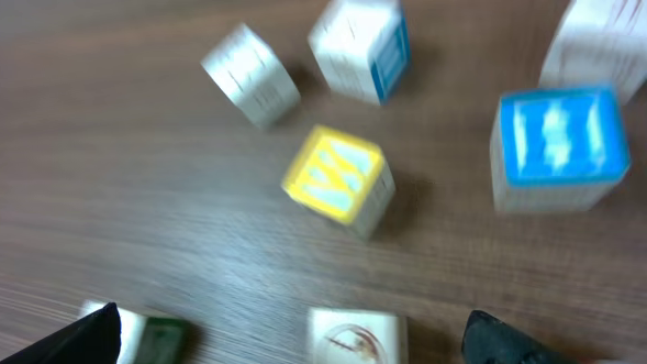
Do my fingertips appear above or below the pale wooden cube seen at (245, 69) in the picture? Below.
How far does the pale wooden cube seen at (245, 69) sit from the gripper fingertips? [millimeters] 125 mm.
